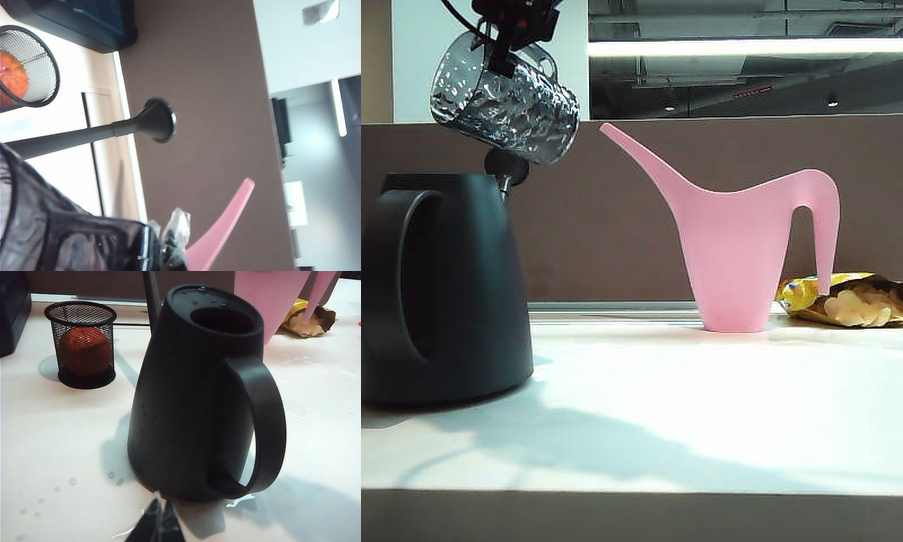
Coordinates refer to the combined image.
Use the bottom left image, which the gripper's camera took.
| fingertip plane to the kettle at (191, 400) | 10.8 centimetres |
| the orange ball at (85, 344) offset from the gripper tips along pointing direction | 26.9 centimetres |
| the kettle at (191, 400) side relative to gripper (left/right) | right |
